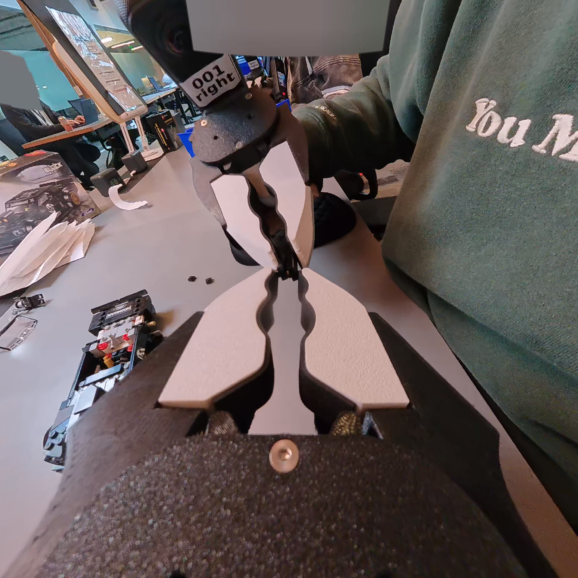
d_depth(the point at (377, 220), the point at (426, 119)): 8.2 inches.
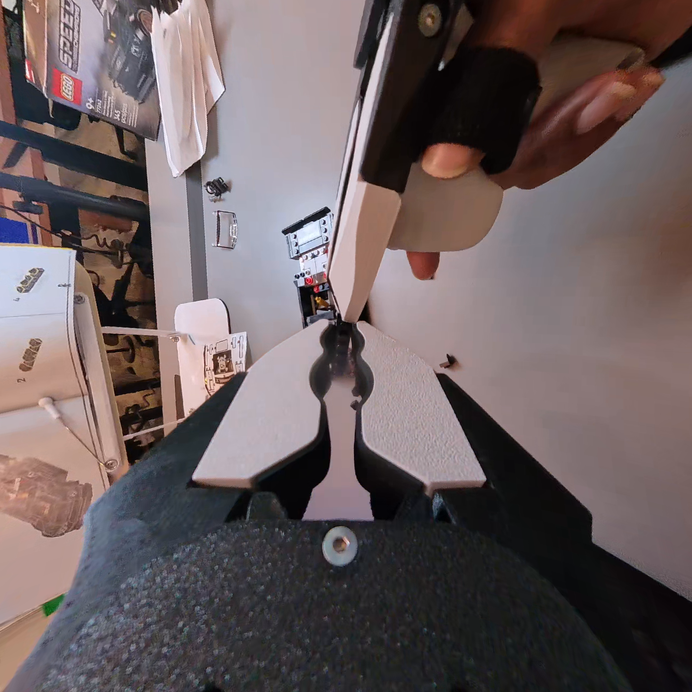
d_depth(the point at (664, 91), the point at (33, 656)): 4.8 inches.
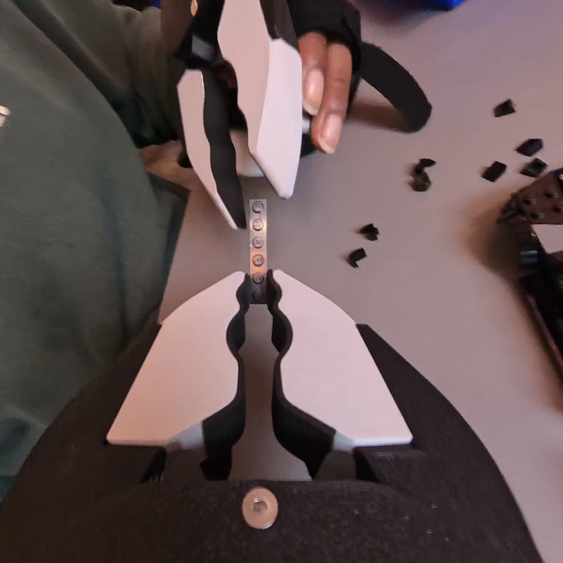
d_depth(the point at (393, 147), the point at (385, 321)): 1.8 inches.
